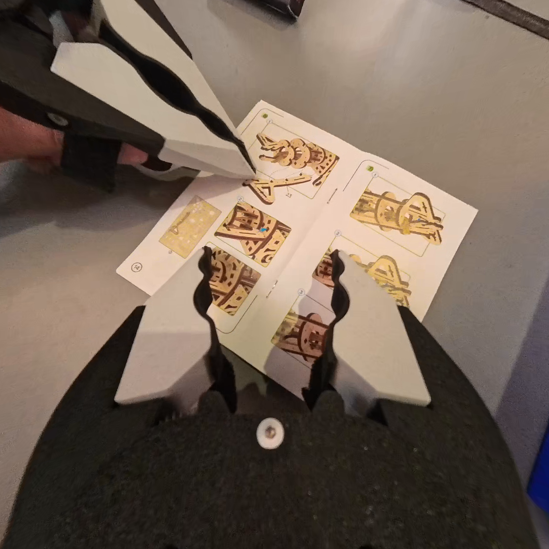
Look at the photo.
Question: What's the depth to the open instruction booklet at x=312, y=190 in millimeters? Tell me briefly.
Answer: Looks like 164 millimetres.

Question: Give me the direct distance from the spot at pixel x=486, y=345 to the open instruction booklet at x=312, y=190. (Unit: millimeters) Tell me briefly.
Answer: Around 148 millimetres, point to point.

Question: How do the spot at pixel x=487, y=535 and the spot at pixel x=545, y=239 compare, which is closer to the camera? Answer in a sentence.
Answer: I'd say the spot at pixel x=487, y=535.

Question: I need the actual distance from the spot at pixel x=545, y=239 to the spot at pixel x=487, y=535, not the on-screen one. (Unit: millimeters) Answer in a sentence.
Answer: It comes to 203 millimetres.

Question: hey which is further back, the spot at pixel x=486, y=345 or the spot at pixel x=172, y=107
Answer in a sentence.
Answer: The spot at pixel x=486, y=345 is more distant.

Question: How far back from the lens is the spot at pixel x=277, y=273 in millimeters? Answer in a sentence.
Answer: I'd say 150 millimetres.

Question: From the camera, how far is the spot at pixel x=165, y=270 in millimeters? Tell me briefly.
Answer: Depth: 149 millimetres.

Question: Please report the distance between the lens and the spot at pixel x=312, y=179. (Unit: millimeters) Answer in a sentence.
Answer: The spot at pixel x=312, y=179 sits about 166 millimetres away.

